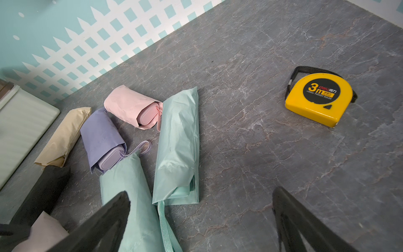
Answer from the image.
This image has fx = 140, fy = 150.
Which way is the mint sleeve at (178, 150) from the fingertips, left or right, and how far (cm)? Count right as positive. -2.9
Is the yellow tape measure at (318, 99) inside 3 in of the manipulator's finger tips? No.
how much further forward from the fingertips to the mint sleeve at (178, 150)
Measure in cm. 9.7
